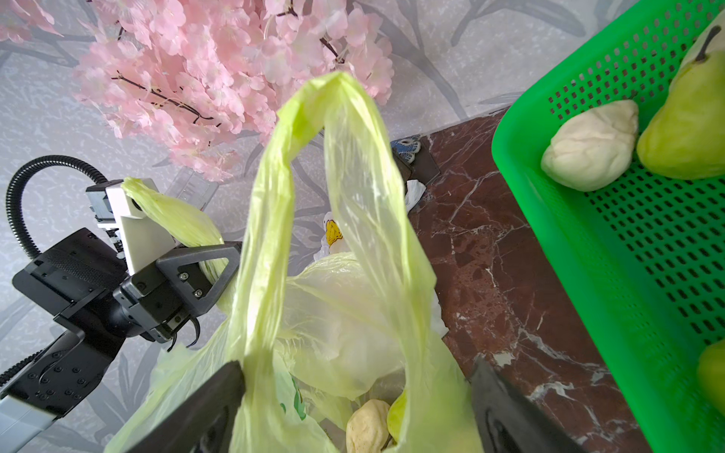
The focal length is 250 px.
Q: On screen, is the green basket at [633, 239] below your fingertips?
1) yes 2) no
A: 2)
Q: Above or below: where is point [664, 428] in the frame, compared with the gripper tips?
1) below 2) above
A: 1)
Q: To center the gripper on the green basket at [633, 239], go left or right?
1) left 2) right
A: 2)
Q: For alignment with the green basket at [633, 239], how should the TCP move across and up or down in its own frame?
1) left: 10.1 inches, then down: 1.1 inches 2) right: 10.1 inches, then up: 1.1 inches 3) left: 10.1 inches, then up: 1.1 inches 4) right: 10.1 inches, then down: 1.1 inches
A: 4)
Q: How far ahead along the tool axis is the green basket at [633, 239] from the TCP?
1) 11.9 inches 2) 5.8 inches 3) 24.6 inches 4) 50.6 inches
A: 2)
